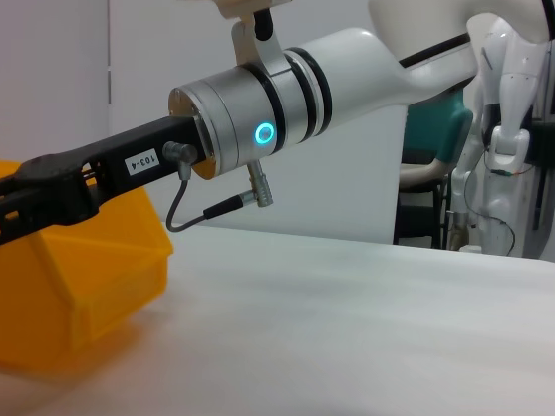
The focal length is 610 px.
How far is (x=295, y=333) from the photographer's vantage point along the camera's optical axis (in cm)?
48.8

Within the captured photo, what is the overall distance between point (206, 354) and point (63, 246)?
0.16 meters

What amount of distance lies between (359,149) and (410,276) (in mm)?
197

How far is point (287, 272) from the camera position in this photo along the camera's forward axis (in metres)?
0.64

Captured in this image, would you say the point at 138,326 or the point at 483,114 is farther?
the point at 483,114

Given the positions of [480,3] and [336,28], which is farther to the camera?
[336,28]

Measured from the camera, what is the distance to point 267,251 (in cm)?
71.5

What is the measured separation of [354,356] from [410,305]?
0.438 feet

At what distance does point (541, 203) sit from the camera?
6.179ft

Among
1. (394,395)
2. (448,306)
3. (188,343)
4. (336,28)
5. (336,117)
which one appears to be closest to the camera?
(336,117)

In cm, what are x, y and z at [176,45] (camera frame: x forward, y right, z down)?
(79.9, -13.2, -21.4)

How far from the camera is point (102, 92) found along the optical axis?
2.647 feet

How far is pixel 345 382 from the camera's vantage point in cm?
41.4

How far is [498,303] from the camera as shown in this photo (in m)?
0.59

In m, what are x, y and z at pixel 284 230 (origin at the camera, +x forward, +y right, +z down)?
(0.815, 0.009, 0.030)

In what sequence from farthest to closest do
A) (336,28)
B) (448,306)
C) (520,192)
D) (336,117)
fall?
(520,192), (336,28), (448,306), (336,117)

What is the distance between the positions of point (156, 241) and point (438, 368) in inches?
9.32

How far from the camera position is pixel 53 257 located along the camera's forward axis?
1.214ft

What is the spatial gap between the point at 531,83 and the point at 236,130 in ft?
5.32

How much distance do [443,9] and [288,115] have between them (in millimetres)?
113

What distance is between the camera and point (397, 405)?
15.34 inches

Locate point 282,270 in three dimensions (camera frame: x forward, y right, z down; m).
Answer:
(0.650, 0.005, 0.067)

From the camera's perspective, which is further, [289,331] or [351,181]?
[351,181]
